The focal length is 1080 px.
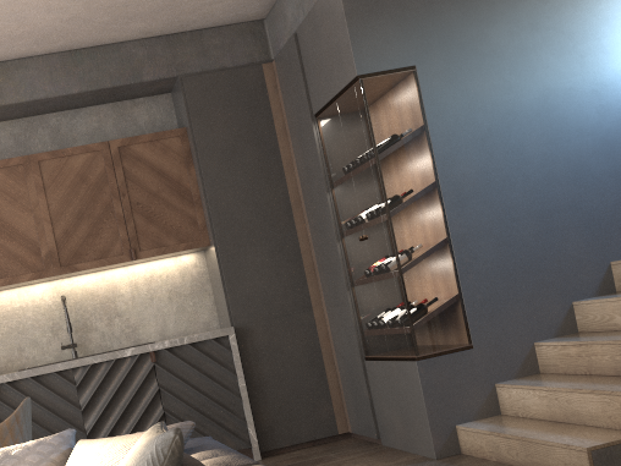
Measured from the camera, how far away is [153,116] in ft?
26.6

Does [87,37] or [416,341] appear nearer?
[416,341]

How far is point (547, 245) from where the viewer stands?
6330mm

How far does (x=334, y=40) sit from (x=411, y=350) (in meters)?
1.85

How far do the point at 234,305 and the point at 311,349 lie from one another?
64cm

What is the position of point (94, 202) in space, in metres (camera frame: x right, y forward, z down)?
(-1.52, 7.58, -0.22)

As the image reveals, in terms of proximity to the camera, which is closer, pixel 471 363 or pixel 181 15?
pixel 471 363

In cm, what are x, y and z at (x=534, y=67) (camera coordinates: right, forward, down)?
(128, 643, -94)

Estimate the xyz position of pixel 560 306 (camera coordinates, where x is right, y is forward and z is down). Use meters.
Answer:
(1.43, 6.31, 0.43)

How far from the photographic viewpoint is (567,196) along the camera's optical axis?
6.39 meters

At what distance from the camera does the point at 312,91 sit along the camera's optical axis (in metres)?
7.07

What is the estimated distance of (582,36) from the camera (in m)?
6.52

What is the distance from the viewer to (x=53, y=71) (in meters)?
7.48

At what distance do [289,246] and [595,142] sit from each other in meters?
2.27

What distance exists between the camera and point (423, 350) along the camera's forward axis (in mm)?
6088

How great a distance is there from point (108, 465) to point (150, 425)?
3.83m

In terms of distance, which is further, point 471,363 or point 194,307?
point 194,307

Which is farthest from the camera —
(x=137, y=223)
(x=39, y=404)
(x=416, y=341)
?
(x=137, y=223)

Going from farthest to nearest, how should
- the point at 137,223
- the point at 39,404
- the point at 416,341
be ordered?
the point at 137,223
the point at 39,404
the point at 416,341

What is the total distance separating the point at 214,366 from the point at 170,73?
2073 mm

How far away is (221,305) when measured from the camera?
7768mm

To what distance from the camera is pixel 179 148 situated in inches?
306

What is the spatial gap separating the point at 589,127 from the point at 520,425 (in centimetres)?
188
